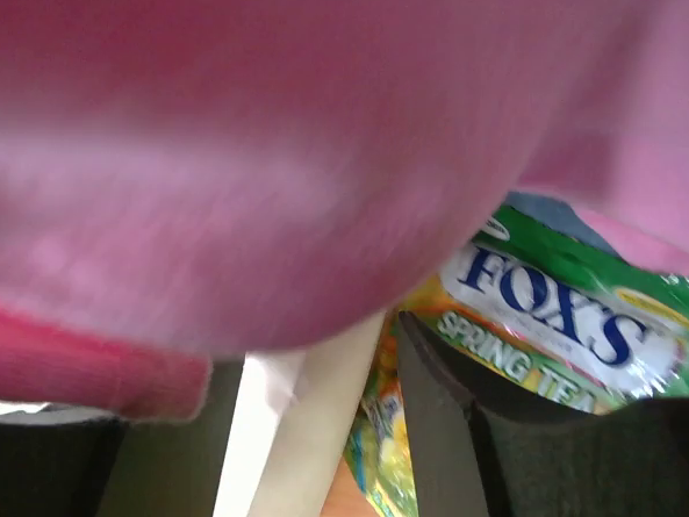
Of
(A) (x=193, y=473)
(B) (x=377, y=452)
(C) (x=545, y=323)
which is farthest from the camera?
(B) (x=377, y=452)

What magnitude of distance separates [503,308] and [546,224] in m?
0.041

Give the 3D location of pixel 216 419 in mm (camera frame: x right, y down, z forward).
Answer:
(-32, 41, 112)

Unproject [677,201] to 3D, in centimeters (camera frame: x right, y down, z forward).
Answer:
(8.8, -1.5, 11.9)

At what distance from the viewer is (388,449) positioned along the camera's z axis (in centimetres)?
19.7

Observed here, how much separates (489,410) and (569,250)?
0.114 m

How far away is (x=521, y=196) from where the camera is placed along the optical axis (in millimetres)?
169

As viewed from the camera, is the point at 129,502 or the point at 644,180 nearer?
the point at 129,502

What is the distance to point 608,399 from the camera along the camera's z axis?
155mm

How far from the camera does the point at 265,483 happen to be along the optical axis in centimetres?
14.7

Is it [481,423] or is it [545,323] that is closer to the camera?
[481,423]

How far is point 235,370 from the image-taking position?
13.4 cm

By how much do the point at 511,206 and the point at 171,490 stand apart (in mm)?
151

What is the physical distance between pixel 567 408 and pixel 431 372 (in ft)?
0.087

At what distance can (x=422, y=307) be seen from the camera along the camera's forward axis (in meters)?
0.215

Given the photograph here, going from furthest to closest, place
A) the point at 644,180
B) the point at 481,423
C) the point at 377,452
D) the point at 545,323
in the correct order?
the point at 377,452, the point at 545,323, the point at 644,180, the point at 481,423

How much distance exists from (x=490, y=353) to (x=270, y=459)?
0.098m

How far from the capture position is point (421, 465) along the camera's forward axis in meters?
0.106

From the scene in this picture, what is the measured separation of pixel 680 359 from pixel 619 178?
0.068 m

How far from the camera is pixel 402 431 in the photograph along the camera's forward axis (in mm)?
195

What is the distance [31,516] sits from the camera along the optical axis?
0.164ft

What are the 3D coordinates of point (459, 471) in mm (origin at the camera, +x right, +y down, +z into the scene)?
(19, 35, 73)

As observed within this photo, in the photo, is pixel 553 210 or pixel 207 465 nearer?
pixel 207 465
